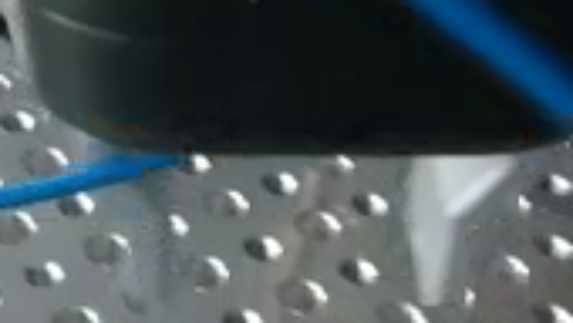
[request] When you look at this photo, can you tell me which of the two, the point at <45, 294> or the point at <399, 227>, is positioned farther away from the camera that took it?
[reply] the point at <399, 227>
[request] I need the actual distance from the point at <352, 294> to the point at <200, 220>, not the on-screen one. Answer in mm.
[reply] 35 millimetres
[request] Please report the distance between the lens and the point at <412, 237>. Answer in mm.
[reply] 220 millimetres
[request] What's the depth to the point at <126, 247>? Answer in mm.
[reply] 205 millimetres
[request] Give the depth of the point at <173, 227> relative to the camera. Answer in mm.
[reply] 212 millimetres
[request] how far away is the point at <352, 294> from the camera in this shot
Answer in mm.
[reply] 205 millimetres
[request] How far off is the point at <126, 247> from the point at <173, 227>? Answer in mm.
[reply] 12 millimetres
